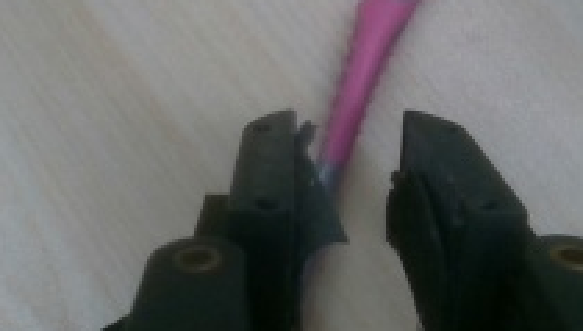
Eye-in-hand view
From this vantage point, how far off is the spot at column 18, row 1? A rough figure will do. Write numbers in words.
Fourteen centimetres
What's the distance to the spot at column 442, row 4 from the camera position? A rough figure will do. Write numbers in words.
Thirteen centimetres
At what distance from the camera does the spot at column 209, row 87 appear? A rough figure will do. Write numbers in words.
Fourteen centimetres
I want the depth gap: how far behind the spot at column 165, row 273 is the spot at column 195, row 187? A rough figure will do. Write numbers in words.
Seven centimetres
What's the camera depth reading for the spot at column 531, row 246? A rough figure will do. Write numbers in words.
Seven centimetres
